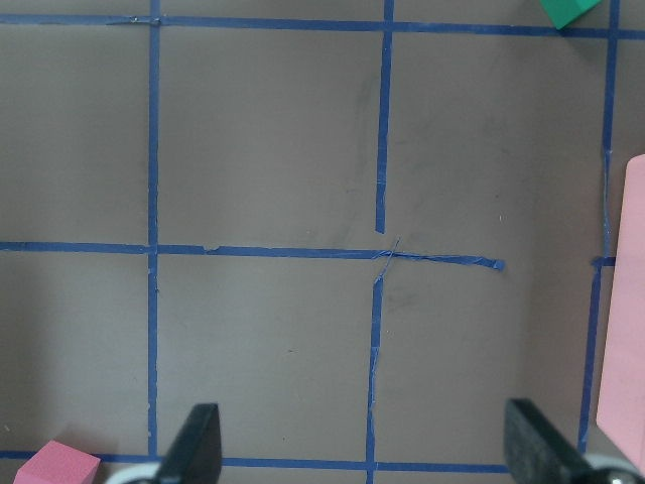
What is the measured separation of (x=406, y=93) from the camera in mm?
485

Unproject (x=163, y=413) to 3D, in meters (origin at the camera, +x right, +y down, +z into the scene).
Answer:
(-0.176, 0.187, 0.514)

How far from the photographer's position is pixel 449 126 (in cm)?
48.8

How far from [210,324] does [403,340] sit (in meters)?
0.210

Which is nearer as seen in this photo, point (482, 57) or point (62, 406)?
point (482, 57)

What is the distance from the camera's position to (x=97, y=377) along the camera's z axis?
0.511 m

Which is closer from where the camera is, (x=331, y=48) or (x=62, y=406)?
(x=331, y=48)

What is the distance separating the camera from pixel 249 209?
19.52 inches

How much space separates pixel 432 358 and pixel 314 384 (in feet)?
0.431

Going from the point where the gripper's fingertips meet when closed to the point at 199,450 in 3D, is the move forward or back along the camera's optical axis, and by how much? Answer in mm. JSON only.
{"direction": "back", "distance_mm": 37}

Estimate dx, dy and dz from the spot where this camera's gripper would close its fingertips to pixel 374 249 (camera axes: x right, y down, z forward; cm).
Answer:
(4.2, -5.1, 33.8)

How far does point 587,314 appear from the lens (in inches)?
19.79

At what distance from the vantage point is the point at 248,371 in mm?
510

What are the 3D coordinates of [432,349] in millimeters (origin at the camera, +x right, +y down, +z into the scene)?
(118, 114, 507)

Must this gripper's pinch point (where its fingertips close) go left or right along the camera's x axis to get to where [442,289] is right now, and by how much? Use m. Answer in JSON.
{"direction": "right", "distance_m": 0.115}

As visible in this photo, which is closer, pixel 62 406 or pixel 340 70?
pixel 340 70

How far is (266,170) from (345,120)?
0.320 ft

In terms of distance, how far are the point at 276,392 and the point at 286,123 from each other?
0.950 feet

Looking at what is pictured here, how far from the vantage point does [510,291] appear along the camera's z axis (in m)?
0.501

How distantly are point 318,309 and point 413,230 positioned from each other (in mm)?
131

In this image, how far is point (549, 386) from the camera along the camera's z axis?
509mm

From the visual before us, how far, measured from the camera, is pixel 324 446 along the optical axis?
0.516m

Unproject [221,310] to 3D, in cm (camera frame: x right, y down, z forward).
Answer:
(-11.0, 7.2, 50.5)

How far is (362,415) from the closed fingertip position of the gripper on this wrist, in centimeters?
37.8

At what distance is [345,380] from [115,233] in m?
0.293
